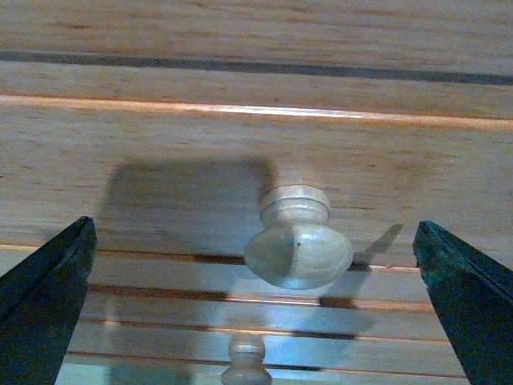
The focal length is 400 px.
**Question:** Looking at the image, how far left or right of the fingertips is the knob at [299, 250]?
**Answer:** 9 mm right

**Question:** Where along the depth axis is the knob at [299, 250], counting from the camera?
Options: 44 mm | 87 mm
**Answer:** 87 mm

